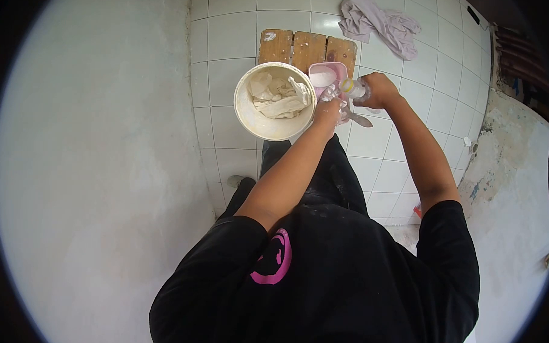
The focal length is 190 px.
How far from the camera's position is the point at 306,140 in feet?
1.158

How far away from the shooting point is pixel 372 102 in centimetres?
36.5

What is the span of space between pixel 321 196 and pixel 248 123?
0.897 ft

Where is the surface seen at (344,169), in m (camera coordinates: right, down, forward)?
(0.243, -0.008, 0.616)

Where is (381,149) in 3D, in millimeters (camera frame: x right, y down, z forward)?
(757, -159, 1163)

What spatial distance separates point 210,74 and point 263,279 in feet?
3.814

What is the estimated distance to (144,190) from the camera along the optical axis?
70.7 cm

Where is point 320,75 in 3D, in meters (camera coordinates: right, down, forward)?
(0.137, -0.292, 0.503)

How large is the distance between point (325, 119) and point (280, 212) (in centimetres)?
20.4

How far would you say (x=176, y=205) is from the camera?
38.22 inches

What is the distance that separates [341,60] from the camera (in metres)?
0.471

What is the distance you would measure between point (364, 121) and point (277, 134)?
9.12 inches

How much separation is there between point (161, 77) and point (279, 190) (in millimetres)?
854

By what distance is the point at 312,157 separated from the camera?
357mm

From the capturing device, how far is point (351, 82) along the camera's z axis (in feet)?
1.252

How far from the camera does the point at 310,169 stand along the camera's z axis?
14.23 inches

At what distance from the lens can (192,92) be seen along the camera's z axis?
1.064m
